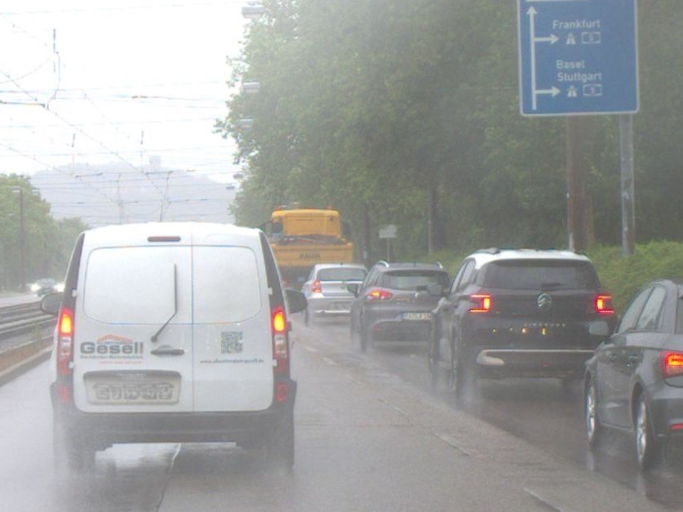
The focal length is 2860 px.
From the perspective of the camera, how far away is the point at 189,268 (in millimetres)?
19405

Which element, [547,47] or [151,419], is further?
[547,47]

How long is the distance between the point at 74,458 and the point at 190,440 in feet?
2.60

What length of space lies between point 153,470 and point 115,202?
1.83 meters

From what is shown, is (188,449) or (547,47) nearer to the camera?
(188,449)

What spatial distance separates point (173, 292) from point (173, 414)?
826mm

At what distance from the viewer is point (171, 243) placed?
19.4 metres

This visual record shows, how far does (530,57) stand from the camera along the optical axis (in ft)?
209

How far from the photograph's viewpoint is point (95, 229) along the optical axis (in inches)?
764

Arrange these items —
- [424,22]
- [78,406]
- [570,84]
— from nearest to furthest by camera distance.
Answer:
1. [78,406]
2. [570,84]
3. [424,22]

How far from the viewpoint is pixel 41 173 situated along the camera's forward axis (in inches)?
768

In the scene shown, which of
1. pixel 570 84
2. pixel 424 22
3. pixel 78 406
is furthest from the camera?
pixel 424 22

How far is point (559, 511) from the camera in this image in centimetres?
1777

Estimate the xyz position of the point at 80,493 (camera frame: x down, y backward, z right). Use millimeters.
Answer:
(1555, -18779, -1719)

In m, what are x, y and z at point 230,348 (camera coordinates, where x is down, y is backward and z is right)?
(0.63, -19.33, -0.75)

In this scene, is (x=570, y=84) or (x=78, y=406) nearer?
(x=78, y=406)

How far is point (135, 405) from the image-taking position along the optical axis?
63.3 feet

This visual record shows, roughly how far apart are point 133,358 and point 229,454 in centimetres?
109

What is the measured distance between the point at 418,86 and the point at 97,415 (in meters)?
55.3

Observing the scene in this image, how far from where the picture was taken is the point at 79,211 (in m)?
19.4

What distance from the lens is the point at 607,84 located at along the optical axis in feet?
208

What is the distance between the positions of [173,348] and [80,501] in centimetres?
149

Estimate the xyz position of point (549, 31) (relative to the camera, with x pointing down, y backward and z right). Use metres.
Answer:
(-4.94, -63.56, 4.57)
